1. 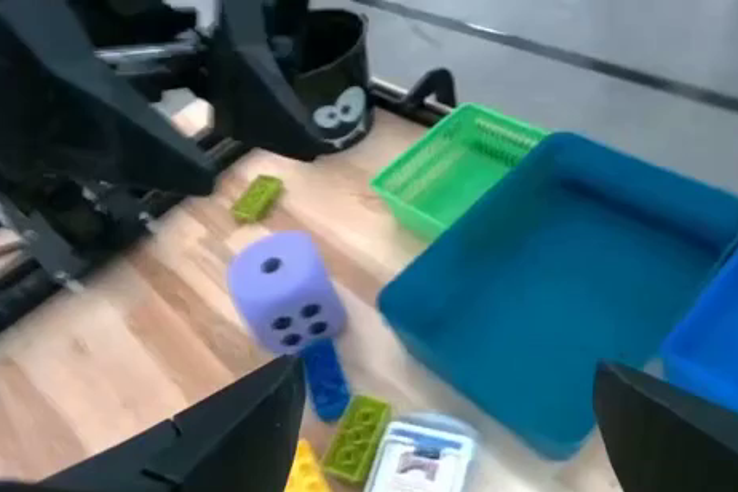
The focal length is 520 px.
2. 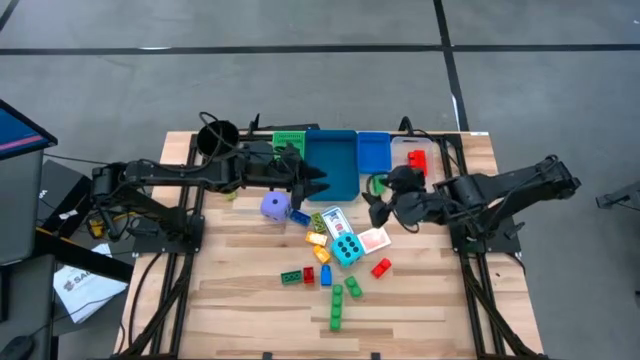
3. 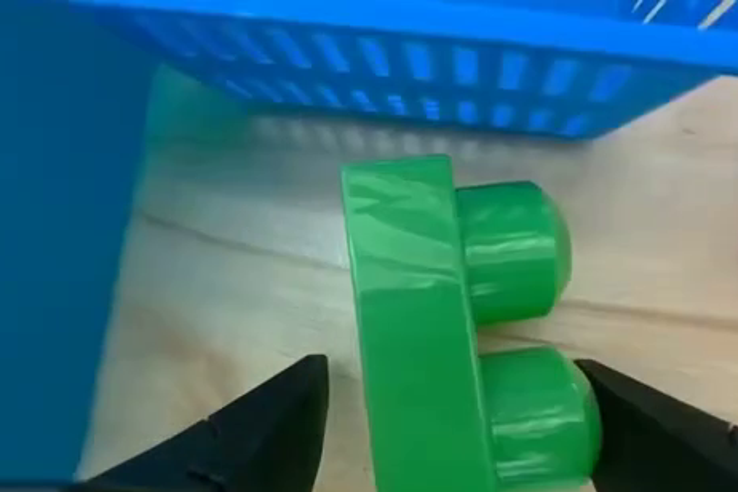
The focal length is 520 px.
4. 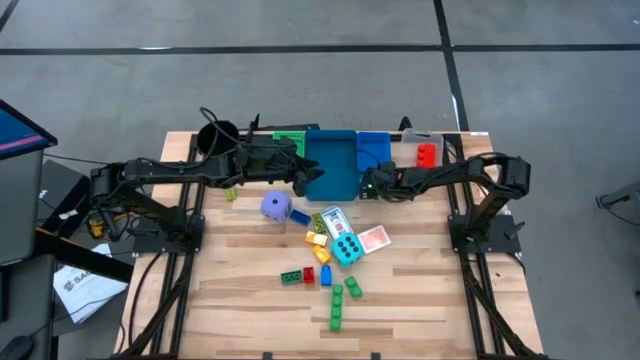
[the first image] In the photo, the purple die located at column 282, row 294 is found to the left of the gripper.
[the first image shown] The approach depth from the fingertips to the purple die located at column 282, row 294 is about 29 centimeters.
